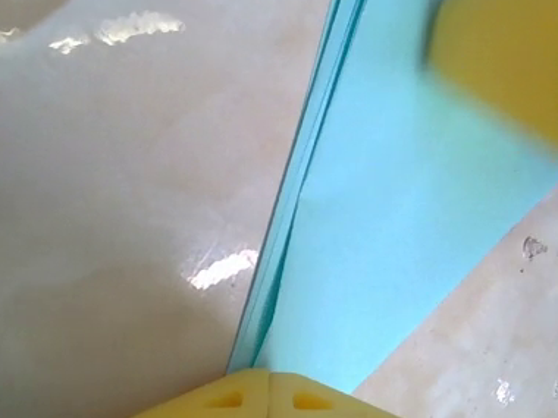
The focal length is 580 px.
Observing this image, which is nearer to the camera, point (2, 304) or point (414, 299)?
point (2, 304)

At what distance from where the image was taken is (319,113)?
91 millimetres

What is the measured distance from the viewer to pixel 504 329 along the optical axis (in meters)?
0.143

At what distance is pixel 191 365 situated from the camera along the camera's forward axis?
0.284 ft

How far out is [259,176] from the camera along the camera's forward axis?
0.086 meters

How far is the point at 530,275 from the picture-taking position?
14.5 cm

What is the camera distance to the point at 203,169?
0.080 metres

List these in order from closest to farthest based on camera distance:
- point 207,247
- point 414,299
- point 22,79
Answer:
1. point 22,79
2. point 207,247
3. point 414,299

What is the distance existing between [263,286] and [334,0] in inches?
1.79

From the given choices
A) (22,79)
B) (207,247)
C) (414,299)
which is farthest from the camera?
(414,299)

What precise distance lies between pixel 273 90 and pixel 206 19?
15 mm

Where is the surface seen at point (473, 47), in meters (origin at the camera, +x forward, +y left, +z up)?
(0.092, -0.031, 0.026)

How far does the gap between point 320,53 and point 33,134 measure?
44mm

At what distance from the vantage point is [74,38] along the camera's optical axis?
0.066 meters

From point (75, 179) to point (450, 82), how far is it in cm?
6.3

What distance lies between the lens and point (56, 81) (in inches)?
2.58

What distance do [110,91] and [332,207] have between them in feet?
0.139

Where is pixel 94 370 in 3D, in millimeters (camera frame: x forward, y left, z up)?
(77, 25, -22)

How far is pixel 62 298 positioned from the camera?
72 mm

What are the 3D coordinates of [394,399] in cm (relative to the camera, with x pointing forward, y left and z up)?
(12.1, -2.4, -3.9)

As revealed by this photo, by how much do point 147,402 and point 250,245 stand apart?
0.089 ft

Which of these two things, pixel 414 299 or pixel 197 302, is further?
pixel 414 299

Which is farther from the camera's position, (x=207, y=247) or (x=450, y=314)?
(x=450, y=314)
